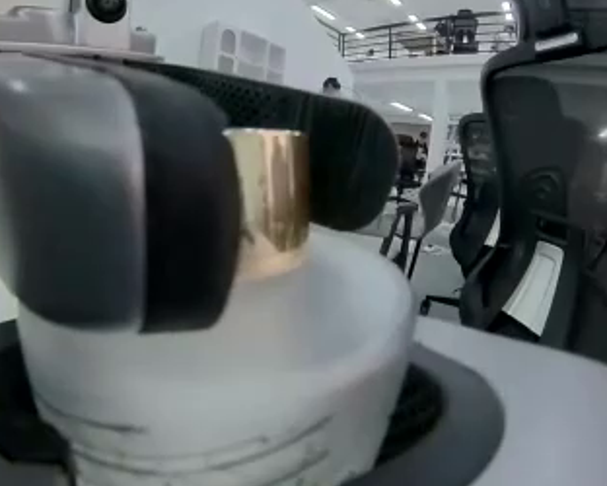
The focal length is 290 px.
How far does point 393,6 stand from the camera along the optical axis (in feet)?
15.320

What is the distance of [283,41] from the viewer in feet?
9.063

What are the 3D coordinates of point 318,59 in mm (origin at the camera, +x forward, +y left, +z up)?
(3319, -295, 2268)

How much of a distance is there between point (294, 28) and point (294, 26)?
25 mm

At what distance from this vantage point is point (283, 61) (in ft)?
9.162

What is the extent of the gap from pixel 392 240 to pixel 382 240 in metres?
0.032

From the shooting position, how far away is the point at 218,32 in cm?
205.8

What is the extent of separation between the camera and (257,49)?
247.6 cm

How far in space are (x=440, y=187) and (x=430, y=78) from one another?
169.81 inches

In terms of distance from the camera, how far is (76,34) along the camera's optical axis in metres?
0.068

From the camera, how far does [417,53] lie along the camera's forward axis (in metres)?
4.639

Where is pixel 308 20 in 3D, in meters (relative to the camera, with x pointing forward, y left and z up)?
(2.996, -0.212, 2.651)

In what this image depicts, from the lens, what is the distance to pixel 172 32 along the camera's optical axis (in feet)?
5.824

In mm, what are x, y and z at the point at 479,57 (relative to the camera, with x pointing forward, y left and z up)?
(3990, -2968, 2657)

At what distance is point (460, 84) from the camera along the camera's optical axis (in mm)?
4306

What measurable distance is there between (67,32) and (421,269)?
90.55 inches
